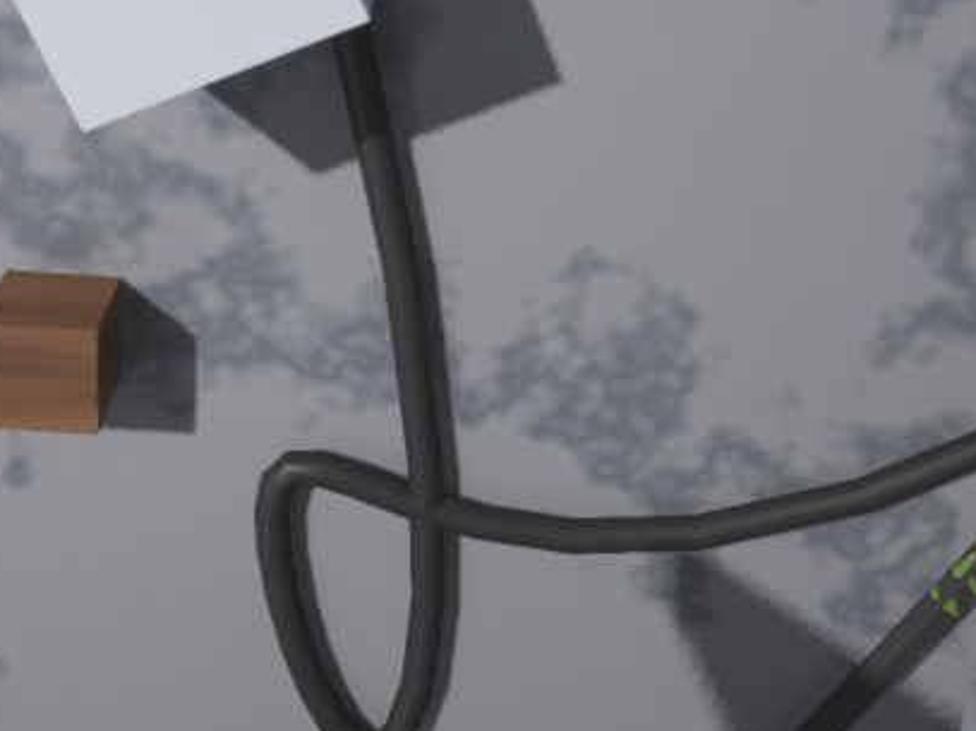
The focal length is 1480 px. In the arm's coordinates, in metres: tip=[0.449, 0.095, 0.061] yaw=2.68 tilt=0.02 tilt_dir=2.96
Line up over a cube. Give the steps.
Cube: pixel (49, 353)
Going straight down, the gripper lands at: (400, 121)
Gap right in the picture ≈ -0.058 m
Gap up in the picture ≈ -0.033 m
Picture right, in the arm's axes = (cos(yaw), sin(yaw)) = (cos(2.68), sin(2.68)) = (-0.895, 0.445)
Picture up, in the arm's axes = (-sin(yaw), cos(yaw)) = (-0.445, -0.895)
Move = gap right × picture right + gap up × picture up = -0.058 × (-0.895, 0.445) + (-0.033) × (-0.445, -0.895) = (0.067, 0.004) m
Goal = tip + move = (0.449, 0.095) + (0.067, 0.004) = (0.516, 0.099) m
Length of the move = √(0.067² + 0.004²) = 0.067 m
Already lined up (within 0.02 m)? 0.067 ≥ 0.02, so no
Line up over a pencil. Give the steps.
Pencil: pixel (876, 674)
Going straight down, the gripper lands at: (400, 121)
Gap right in the picture ≈ 0.092 m
Gap up in the picture ≈ -0.114 m
Picture right, in the arm's axes = (cos(yaw), sin(yaw)) = (cos(2.68), sin(2.68)) = (-0.895, 0.445)
Picture up, in the arm's axes = (-sin(yaw), cos(yaw)) = (-0.445, -0.895)
Move = gap right × picture right + gap up × picture up = 0.092 × (-0.895, 0.445) + (-0.114) × (-0.445, -0.895) = (-0.032, 0.143) m
Goal = tip + move = (0.449, 0.095) + (-0.032, 0.143) = (0.417, 0.238) m
Length of the move = √((-0.032)² + 0.143²) = 0.147 m
Already lined up (within 0.02 m)? 0.147 ≥ 0.02, so no
